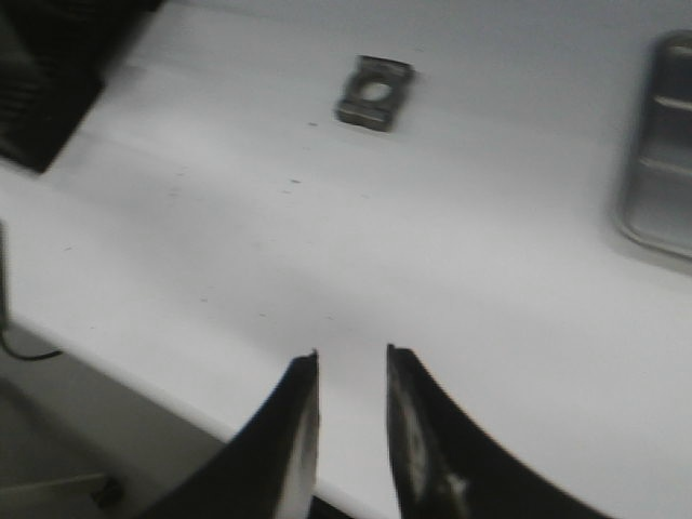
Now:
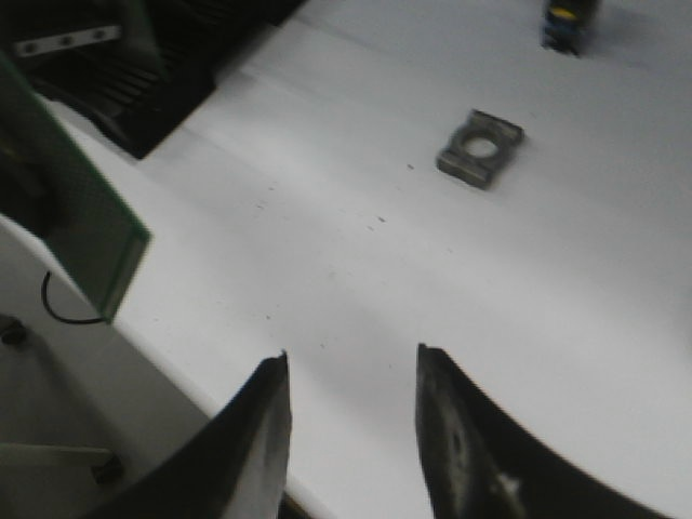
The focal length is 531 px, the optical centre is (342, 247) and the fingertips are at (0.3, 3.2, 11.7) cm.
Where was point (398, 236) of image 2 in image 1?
[314, 194]
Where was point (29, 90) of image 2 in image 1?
out of view
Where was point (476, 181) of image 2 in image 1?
[376, 124]
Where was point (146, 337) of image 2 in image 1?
[86, 347]
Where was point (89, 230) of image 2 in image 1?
out of view
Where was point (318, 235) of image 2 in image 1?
[236, 210]
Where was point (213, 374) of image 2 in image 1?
[163, 368]
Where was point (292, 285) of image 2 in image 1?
[221, 265]
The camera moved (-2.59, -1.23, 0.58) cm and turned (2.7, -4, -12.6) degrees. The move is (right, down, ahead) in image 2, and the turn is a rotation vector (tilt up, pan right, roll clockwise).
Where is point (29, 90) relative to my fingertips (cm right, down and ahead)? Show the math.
Same point in image 1: out of view, so can't triangulate
Estimated depth: about 14.5 cm
Right of the camera: about -8.4 cm
Down from the camera: about -4.2 cm
From the fingertips = (right, down, depth) - fingertips = (-8.4, -4.2, 14.5) - (0.3, 3.2, 11.7) = (-8.7, -7.4, 2.8) cm
If I closed now, would that point be between the fingertips? no
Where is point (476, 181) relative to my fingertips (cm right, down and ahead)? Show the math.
Same point in image 1: (376, 124)
Lens distortion: small
Corrected for the turn = (376, 124) rotated by (-2.7, 4, 12.6) degrees = (436, 163)
Shift in x = 436 - 476 = -40 px
Pixels from centre = 436 - 342 = 94 px
Depth = (focal length * move right - pixels from centre * move ahead) / shift = (531 * (-2.59) - 94 * 0.58) / (-40) = (-1375.29 - 54.52) / (-40) = -1429.81 / (-40) = 35.7 cm
Right of the camera = (x - centre x) * depth / focal length = (476 - 342) * 35.7 / 531 = 9.0 cm
Down from the camera = (y - centre y) * depth / focal length = (181 - 247) * 35.7 / 531 = -4.4 cm
From the fingertips = (right, down, depth) - fingertips = (9.0, -4.4, 35.7) - (0.3, 3.2, 11.7) = (8.7, -7.6, 24.0) cm
If I closed now, would that point be between the fingertips? no
